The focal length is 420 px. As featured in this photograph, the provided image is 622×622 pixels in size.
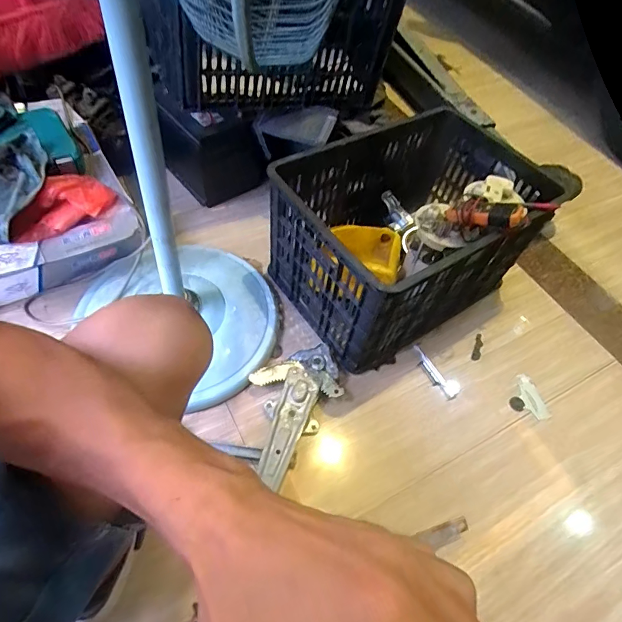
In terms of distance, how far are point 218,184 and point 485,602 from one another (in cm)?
103.6

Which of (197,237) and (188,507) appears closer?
(188,507)

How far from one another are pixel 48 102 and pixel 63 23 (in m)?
0.159

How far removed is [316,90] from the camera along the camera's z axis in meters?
0.928

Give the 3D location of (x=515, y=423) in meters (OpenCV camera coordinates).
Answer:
(0.386, 0.211, 0.801)

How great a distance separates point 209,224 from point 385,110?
1.704 ft

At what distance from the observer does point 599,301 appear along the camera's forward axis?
99.9 cm

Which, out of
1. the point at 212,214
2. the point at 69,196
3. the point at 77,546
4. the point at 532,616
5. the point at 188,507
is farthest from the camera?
the point at 212,214

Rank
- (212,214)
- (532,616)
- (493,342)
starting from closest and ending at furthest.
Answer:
(532,616) → (493,342) → (212,214)

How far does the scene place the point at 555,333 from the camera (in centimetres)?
93.7

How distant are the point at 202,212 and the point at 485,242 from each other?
67.9 centimetres

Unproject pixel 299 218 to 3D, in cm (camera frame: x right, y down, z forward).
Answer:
(-2.1, -16.2, 73.4)

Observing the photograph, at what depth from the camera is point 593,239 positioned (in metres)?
1.135

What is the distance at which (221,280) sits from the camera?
2.877 ft

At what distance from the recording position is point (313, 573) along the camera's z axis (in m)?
0.167

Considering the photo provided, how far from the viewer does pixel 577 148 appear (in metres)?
1.351

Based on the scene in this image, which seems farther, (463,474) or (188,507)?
(463,474)

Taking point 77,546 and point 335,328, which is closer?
point 77,546

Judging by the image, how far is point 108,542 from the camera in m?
0.343

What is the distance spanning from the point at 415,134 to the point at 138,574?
93.9 centimetres

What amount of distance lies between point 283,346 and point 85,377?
1.973 feet

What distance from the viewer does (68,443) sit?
0.226 meters

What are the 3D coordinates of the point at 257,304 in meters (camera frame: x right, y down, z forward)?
(-0.109, -0.014, 0.859)
